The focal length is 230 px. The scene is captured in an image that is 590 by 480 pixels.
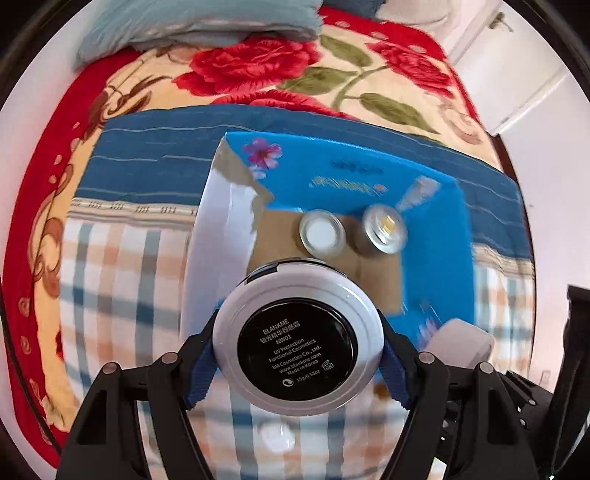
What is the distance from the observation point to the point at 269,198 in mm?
317

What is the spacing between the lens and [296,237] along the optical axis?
32.4 cm

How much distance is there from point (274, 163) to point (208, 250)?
0.438 feet

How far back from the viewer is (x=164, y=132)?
323 mm

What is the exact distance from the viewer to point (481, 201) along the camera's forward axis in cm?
35.9

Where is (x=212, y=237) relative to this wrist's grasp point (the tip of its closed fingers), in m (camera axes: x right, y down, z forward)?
(-0.093, -0.050, 0.109)

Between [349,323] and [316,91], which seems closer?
[349,323]

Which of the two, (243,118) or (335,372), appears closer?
(335,372)

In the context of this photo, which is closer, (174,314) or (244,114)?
(174,314)

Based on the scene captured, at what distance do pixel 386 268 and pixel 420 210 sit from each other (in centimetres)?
10.8

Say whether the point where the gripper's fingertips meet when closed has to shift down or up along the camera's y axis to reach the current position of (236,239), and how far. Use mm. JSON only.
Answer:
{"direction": "up", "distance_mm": 50}

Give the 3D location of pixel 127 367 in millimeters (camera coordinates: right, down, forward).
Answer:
(-253, 174, 235)

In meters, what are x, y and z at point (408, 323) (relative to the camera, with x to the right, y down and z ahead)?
(0.164, 0.106, 0.292)

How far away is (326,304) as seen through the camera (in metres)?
0.095

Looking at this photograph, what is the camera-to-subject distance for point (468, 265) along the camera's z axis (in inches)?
9.51

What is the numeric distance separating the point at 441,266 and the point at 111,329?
19.67 inches

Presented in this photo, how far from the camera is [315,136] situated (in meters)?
0.361

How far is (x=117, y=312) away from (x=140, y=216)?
154 mm

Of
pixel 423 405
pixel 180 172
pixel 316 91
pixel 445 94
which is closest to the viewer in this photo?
pixel 423 405

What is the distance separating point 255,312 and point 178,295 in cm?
24.0

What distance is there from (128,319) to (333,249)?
321 millimetres

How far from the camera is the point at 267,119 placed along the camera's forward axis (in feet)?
1.171

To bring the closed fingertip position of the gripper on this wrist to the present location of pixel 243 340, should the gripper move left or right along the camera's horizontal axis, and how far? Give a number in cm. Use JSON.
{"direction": "left", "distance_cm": 2.3}

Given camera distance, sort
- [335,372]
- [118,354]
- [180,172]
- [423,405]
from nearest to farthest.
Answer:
[423,405] < [335,372] < [118,354] < [180,172]

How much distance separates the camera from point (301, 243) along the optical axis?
32.2 centimetres

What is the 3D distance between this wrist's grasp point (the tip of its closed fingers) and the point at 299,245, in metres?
0.196

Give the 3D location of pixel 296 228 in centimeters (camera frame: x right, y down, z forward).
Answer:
(0.0, -3.4, 32.7)
